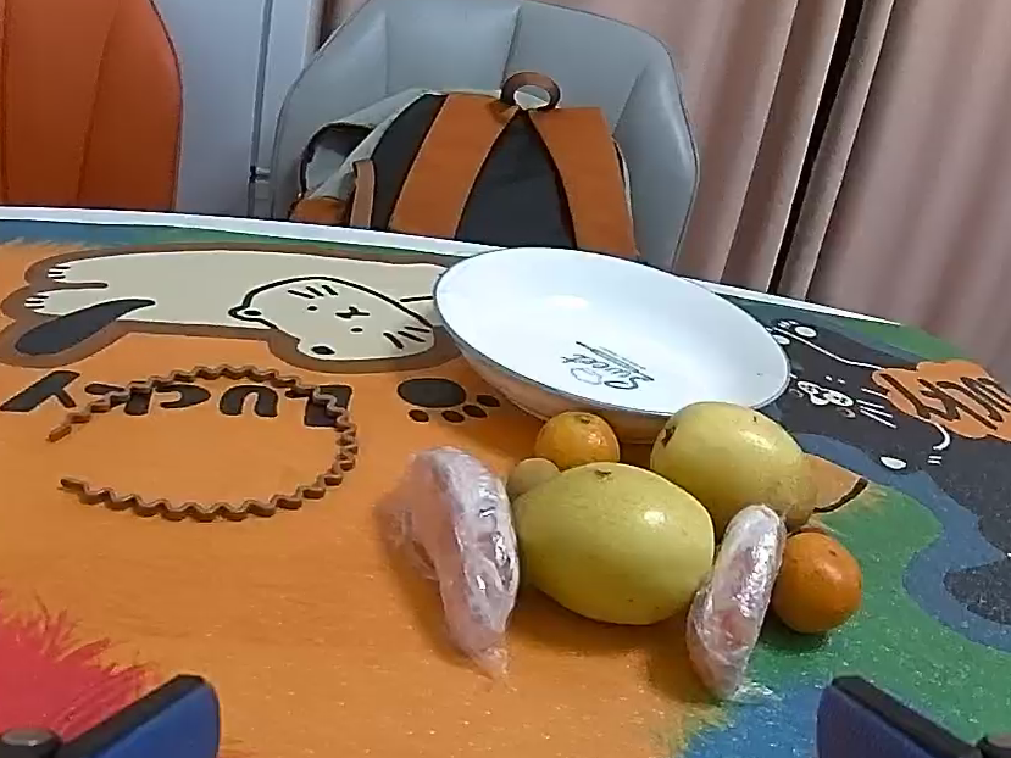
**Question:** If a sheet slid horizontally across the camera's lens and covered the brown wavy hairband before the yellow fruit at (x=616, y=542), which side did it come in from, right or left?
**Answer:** left

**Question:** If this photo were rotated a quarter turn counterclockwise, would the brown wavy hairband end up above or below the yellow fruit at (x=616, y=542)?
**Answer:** below

